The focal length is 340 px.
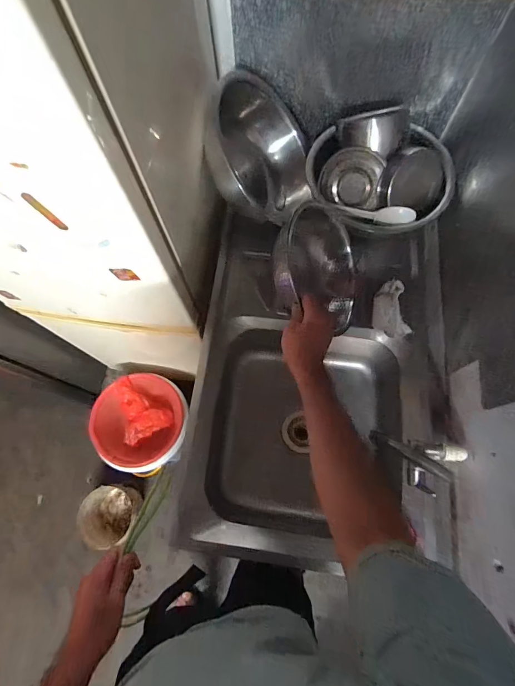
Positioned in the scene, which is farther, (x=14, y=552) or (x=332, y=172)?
(x=14, y=552)

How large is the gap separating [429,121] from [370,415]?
0.783 metres

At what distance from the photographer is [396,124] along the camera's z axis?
0.757m

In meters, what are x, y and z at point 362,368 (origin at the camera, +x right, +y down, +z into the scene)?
(0.285, 0.070, 0.928)

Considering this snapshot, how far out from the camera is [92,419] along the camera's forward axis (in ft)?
3.875

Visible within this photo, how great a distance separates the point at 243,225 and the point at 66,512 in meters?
1.427

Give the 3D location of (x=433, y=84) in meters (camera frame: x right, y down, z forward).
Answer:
(0.412, -0.605, 0.799)

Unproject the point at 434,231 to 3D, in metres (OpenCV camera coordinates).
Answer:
(0.426, -0.268, 0.821)

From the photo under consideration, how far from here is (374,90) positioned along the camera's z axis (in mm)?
826

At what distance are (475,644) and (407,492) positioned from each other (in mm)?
463

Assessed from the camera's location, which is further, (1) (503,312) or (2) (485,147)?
(2) (485,147)

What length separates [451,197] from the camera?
2.610 feet

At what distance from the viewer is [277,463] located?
0.869m

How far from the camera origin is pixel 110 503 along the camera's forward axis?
1452mm

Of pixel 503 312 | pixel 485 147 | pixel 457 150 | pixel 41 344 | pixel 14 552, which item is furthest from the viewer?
pixel 14 552

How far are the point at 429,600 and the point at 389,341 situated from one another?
0.567 meters

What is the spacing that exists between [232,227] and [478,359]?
0.618 metres

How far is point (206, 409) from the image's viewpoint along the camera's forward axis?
0.761 m

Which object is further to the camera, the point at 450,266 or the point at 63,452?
the point at 63,452

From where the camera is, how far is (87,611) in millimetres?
428

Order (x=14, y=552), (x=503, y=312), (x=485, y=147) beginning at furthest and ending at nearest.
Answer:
(x=14, y=552), (x=485, y=147), (x=503, y=312)

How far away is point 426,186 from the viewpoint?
2.577 feet

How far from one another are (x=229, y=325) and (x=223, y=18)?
2.139 ft
